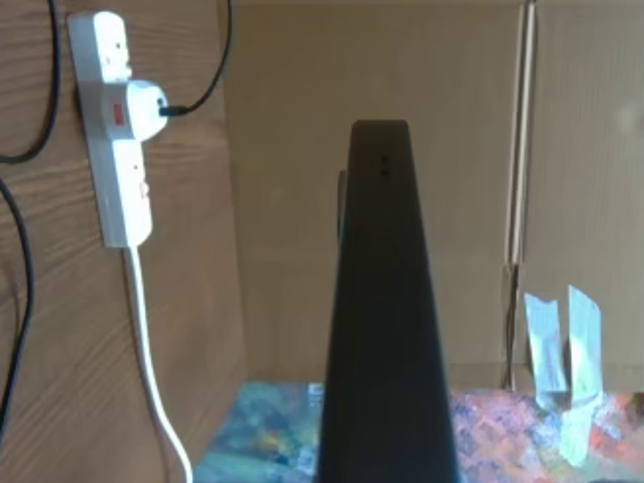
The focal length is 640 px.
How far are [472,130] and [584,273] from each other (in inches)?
11.17

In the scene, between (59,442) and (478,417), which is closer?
(59,442)

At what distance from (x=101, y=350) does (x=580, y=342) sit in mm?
726

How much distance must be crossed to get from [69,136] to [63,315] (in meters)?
0.150

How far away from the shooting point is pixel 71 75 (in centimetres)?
57.1

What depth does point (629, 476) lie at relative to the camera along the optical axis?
1035 millimetres

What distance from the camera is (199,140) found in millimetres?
864

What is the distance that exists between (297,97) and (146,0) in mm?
291

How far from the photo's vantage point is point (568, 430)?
1030mm

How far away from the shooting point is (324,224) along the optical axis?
1004mm

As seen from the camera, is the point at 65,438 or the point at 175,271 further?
the point at 175,271

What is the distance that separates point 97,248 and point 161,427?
0.246 meters

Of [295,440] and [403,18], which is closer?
[403,18]

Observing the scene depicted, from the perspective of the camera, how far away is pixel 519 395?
1026mm

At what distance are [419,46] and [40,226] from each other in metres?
0.589

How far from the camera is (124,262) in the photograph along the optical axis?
662 millimetres

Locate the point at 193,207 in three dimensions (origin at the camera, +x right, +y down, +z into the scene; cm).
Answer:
(-16.2, -4.3, 84.6)

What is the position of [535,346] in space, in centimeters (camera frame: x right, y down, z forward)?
(34.6, 17.0, 99.9)

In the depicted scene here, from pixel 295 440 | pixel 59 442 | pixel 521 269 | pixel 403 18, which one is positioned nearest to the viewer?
pixel 59 442

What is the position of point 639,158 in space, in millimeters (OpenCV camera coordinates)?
(464, -123, 896)

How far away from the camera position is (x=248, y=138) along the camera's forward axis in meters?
0.990

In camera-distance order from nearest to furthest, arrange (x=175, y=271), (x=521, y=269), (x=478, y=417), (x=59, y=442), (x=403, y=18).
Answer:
(x=59, y=442)
(x=175, y=271)
(x=403, y=18)
(x=521, y=269)
(x=478, y=417)

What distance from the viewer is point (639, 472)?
103.0 centimetres
